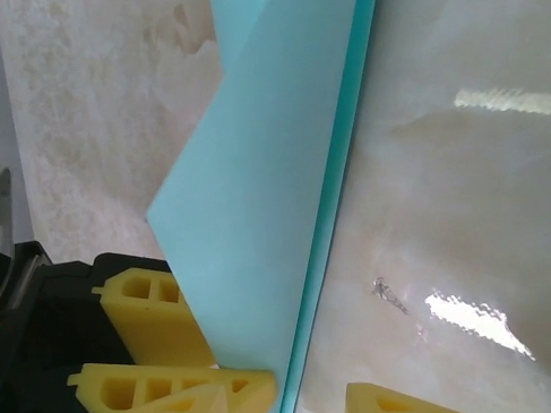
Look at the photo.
### Estimate the true distance between the spot at <427, 278> and the spot at <372, 61>. I need it in cm.
Approx. 5.7 cm.

### Along the viewing direction, how far away is the spot at <427, 278>? I need it in cm.
Approx. 11.0 cm.

### Find out if the spot at <372, 61> is farther than 8 cm from the camera
Yes.

### What's nearer the camera in this picture, the spot at <130, 192> or the spot at <375, 237>?
The spot at <375, 237>.

